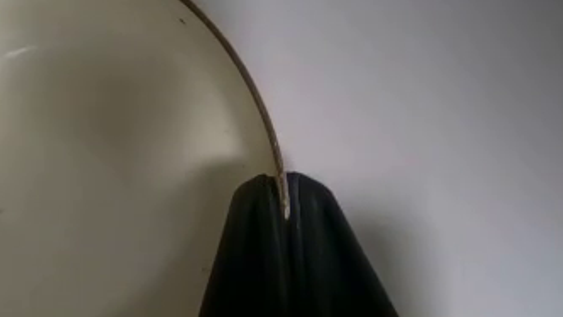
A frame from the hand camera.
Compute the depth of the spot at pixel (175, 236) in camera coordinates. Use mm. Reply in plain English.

The camera sees the spot at pixel (175, 236) at a depth of 149 mm.

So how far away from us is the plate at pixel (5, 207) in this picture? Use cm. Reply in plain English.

Relative to the camera, the plate at pixel (5, 207) sits at a depth of 15.4 cm.

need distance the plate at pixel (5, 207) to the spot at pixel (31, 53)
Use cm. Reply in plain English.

The real-world distance between the plate at pixel (5, 207) and the spot at pixel (31, 53) is approximately 4.5 cm.

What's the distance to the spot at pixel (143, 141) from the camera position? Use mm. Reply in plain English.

Along the camera's viewing axis, the spot at pixel (143, 141) is 151 mm out.

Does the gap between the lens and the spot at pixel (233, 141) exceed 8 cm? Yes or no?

Yes

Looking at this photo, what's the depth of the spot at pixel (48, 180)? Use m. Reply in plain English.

The estimated depth of the spot at pixel (48, 180) from the camera is 0.155 m.

